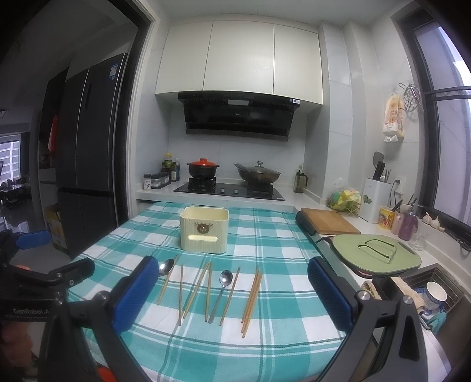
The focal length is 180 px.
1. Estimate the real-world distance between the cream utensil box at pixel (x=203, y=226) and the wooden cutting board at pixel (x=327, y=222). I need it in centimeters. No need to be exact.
55 cm
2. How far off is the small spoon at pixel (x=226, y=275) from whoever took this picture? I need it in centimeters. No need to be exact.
46 cm
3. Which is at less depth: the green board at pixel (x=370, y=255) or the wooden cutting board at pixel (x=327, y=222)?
The green board
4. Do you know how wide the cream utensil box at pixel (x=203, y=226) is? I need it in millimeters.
155 mm
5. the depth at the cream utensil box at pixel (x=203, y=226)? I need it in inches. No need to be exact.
22 in
